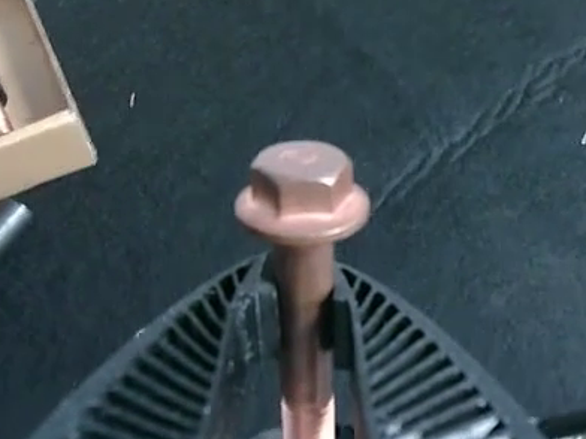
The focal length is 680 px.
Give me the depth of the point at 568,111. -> The point at 568,111 sits about 34.6 centimeters away.
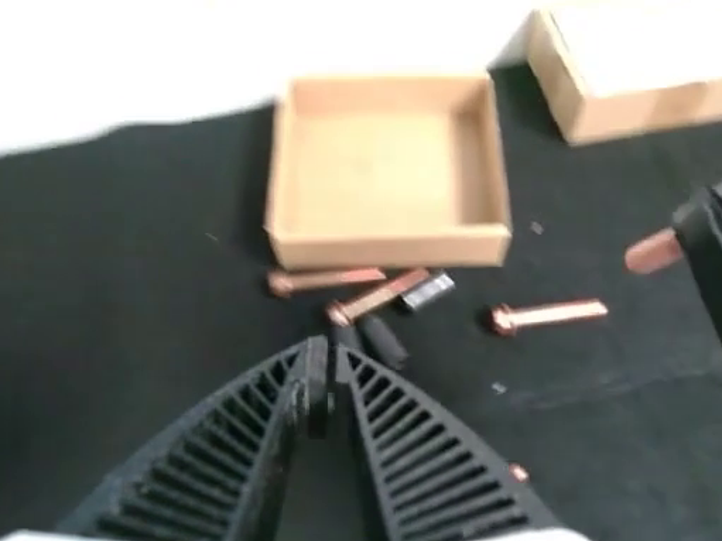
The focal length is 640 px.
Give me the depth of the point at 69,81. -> The point at 69,81 sits about 45.7 centimeters away.
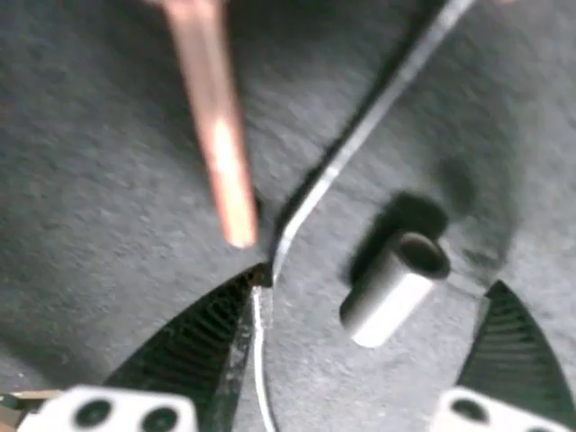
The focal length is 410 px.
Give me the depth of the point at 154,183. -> The point at 154,183 sits about 12.8 centimeters away.
